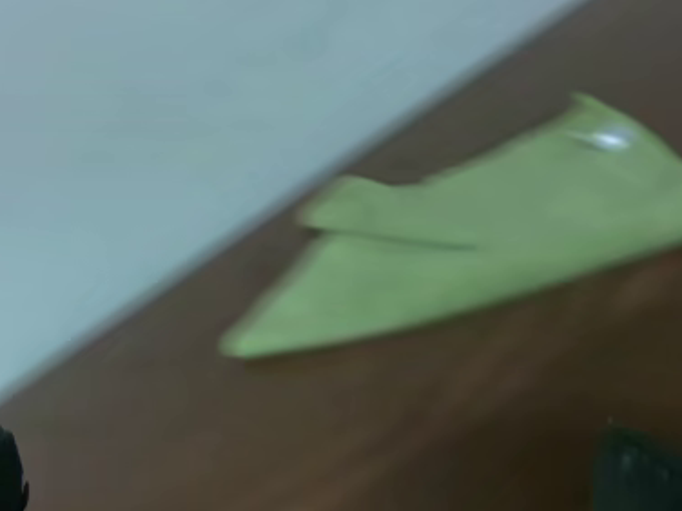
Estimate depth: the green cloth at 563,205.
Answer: 38.4 centimetres
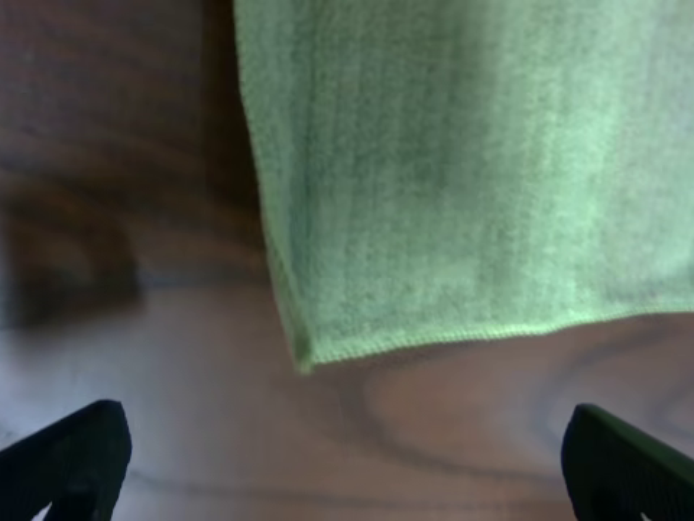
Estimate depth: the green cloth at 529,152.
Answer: 16.6 centimetres
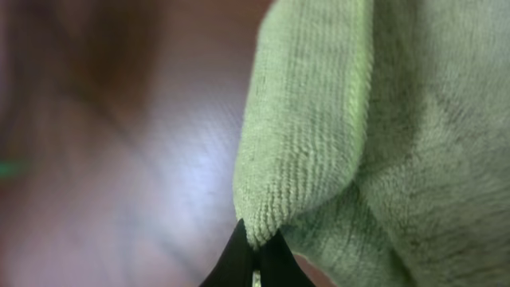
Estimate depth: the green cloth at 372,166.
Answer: 11.7 centimetres
